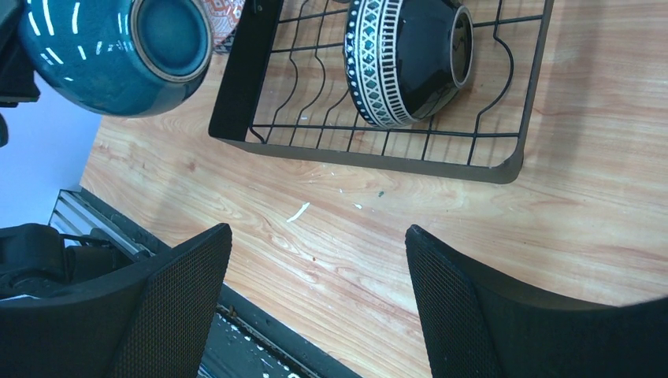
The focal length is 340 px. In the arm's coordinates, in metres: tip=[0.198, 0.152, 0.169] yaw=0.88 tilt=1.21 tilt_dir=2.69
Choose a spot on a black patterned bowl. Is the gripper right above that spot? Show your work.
Black patterned bowl: pixel (409, 35)
Where the gripper would land: (427, 254)
Error right in the image: about 0.032 m, ignoring height (the point only appears left of the landing spot because of the viewpoint)
Error up in the image: about 0.123 m
Image right, in the arm's axes = (cos(yaw), sin(yaw)) = (cos(0.88), sin(0.88)) = (0.637, 0.771)
Image up, in the arm's axes = (-sin(yaw), cos(yaw)) = (-0.771, 0.637)
Move = error right * image right + error up * image up = 0.032 * (0.637, 0.771) + 0.123 * (-0.771, 0.637) = (-0.074, 0.103) m
New position = tip + move = (0.198, 0.152) + (-0.074, 0.103) = (0.124, 0.255) m
Distance to move = sqrt((-0.074)^2 + 0.103^2) = 0.127 m
Lined up (within 0.02 m)? 0.127 >= 0.02, so no
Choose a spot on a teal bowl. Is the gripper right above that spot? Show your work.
Teal bowl: pixel (119, 51)
Where the gripper would land: (427, 254)
Error right in the image: about -0.110 m
Error up in the image: about 0.108 m
Image right, in the arm's axes = (cos(yaw), sin(yaw)) = (cos(0.88), sin(0.88)) = (0.637, 0.771)
Image up, in the arm's axes = (-sin(yaw), cos(yaw)) = (-0.771, 0.637)
Move = error right * image right + error up * image up = -0.110 * (0.637, 0.771) + 0.108 * (-0.771, 0.637) = (-0.153, -0.016) m
New position = tip + move = (0.198, 0.152) + (-0.153, -0.016) = (0.045, 0.136) m
Distance to move = sqrt((-0.153)^2 + (-0.016)^2) = 0.154 m
Lined up (within 0.02 m)? 0.154 >= 0.02, so no
